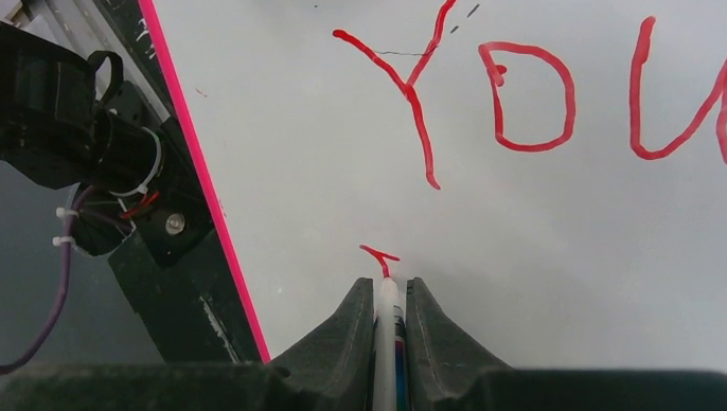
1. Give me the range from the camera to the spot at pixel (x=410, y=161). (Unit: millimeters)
165
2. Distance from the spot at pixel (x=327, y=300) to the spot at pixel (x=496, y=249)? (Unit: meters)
0.084
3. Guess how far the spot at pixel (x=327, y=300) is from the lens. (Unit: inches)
8.4
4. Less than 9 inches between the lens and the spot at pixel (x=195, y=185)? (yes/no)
No
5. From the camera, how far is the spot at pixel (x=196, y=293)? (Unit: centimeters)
37.5
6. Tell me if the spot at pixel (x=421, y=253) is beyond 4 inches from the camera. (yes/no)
Yes
